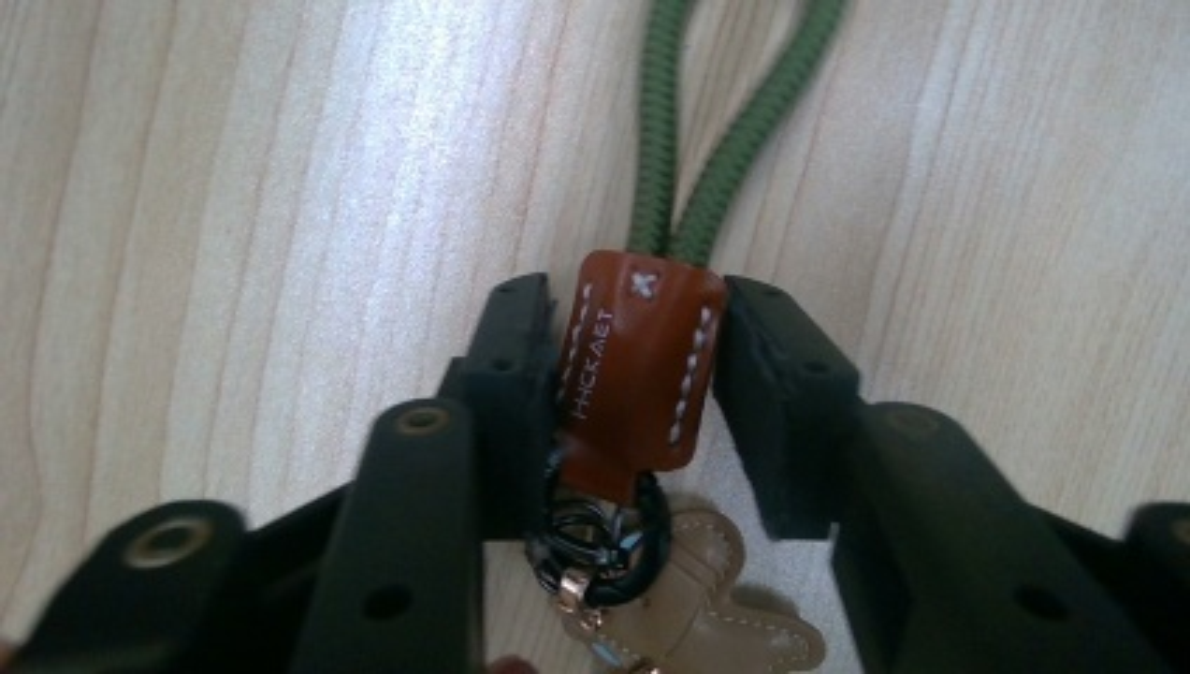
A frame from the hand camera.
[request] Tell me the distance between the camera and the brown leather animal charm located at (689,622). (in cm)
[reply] ~11.2cm.
